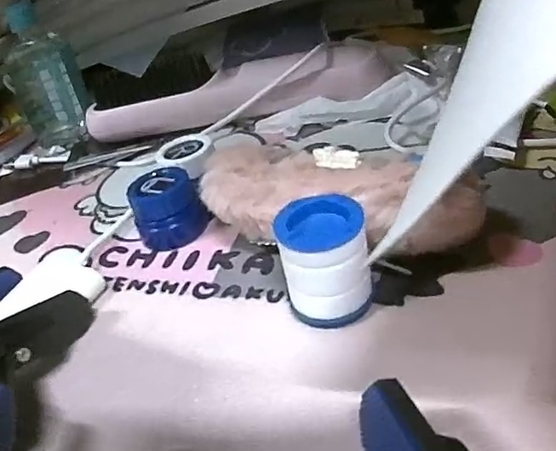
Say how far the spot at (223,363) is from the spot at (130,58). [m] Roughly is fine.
0.23 m
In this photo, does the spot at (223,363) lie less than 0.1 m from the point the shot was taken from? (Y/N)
N
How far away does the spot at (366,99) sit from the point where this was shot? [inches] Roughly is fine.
11 in
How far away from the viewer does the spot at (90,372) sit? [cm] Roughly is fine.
18 cm
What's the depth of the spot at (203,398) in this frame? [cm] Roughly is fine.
16 cm
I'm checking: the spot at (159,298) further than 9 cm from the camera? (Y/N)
Y
